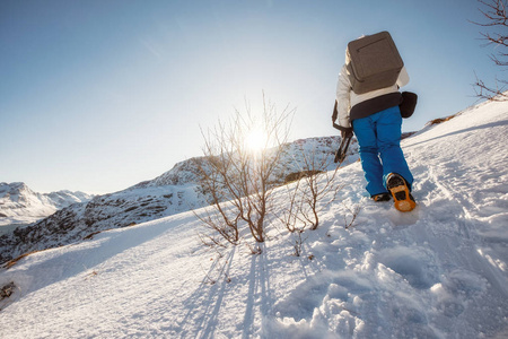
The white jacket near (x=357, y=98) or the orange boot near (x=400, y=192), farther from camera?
The white jacket.
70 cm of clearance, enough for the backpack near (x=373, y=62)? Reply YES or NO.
YES.
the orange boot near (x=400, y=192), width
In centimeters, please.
11 cm.
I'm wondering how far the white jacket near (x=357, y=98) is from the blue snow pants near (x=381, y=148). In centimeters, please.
46 cm.
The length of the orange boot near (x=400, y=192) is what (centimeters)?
29 cm.
